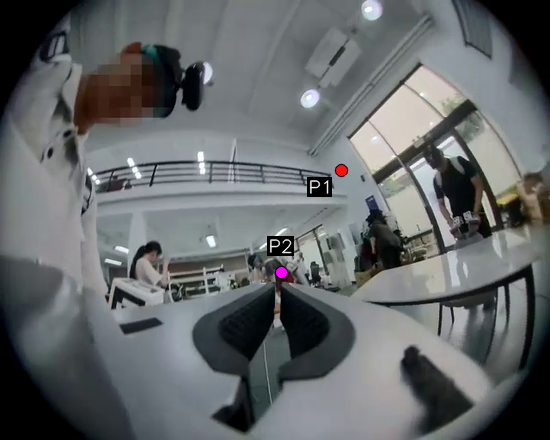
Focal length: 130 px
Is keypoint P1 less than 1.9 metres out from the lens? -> no
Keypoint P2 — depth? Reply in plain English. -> I'd say 1.93 metres.
